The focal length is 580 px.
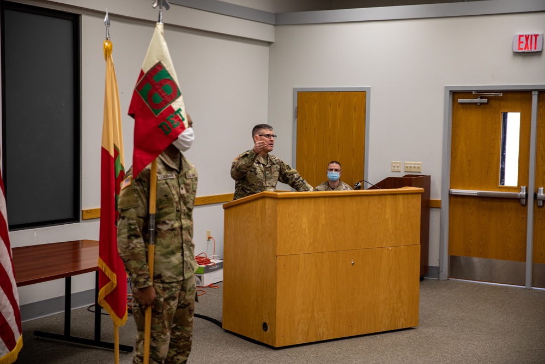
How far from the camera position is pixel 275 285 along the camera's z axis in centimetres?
401

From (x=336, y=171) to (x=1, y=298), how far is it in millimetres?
3612

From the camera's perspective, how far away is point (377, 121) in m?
6.70

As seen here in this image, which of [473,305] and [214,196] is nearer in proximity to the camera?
[473,305]

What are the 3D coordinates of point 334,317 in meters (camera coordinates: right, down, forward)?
(0.46, 1.00, 4.25)

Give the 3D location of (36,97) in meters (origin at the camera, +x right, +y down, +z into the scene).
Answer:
(-1.96, -0.70, 4.78)

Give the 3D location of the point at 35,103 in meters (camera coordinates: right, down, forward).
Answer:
(-1.97, -0.65, 4.78)

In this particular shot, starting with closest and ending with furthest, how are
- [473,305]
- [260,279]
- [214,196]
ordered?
1. [260,279]
2. [473,305]
3. [214,196]

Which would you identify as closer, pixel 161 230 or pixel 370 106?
pixel 161 230

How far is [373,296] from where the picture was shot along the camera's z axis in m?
4.37

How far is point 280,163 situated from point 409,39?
254cm

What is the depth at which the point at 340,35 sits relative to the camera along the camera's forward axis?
6.80m

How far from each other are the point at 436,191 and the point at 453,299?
1374 millimetres

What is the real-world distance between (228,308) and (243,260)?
44cm

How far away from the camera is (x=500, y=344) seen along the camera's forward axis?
4301 mm

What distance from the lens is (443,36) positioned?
6.35 meters

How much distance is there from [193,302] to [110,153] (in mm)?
1284

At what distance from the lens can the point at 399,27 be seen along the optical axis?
653 cm

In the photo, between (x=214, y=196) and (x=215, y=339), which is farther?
(x=214, y=196)

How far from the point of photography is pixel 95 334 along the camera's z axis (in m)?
4.20

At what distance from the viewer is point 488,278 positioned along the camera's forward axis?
6.36 metres

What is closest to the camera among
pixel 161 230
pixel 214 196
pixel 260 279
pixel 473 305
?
pixel 161 230

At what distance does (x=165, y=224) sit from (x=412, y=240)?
94.1 inches
